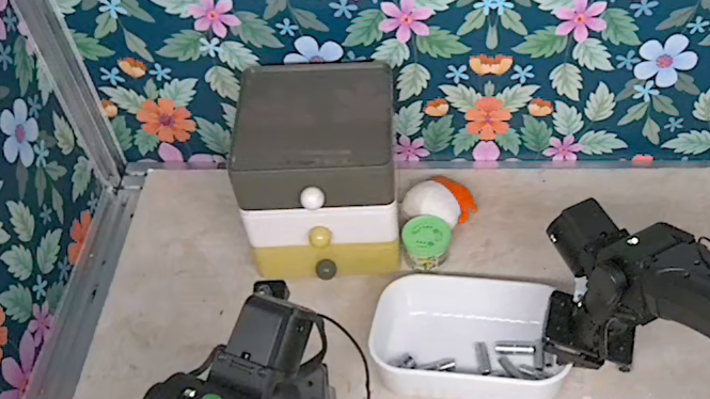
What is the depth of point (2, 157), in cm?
100.1
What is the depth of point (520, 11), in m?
1.059
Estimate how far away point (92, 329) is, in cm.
104.5
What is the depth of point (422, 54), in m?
1.113
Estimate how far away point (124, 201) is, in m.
1.217
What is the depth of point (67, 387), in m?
1.005
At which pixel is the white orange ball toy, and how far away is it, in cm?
(441, 197), 110.9 cm
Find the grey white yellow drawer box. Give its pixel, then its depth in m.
(313, 163), 0.942 m
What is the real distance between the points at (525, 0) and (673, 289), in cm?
53.2
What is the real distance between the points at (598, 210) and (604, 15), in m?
0.386
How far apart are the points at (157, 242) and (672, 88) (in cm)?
78.8
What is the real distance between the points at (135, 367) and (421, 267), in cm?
39.5
